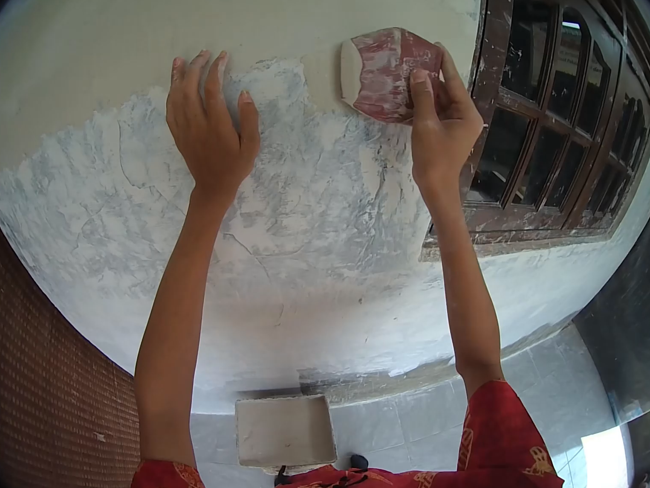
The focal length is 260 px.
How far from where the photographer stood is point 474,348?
0.26 m

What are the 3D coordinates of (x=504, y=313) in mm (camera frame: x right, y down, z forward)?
(640, 246, 752)

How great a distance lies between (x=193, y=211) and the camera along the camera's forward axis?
0.860 feet

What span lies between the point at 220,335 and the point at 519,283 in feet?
2.78

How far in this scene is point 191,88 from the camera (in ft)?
0.59

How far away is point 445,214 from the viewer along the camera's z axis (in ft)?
0.76

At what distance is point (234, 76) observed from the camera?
217mm

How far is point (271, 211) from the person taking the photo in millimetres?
343

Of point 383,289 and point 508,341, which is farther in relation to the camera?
point 508,341

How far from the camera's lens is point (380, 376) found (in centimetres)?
95.9

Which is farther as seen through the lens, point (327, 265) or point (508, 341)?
point (508, 341)

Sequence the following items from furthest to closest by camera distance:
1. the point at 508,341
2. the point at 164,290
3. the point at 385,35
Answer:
the point at 508,341
the point at 164,290
the point at 385,35

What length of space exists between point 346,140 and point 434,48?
0.15 m

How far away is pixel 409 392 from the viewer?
1328 millimetres

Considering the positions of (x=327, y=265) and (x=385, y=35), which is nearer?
(x=385, y=35)

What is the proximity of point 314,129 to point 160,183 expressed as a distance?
0.21 m

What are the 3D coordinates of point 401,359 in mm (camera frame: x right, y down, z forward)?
(272, 411, 845)

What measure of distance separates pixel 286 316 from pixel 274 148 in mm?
354

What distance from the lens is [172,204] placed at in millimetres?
306

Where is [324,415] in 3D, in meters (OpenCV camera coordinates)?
(-0.005, 0.668, 0.861)

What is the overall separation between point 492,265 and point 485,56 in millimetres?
444

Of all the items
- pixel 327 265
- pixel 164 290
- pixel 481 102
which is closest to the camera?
pixel 164 290

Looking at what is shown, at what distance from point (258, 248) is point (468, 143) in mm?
309
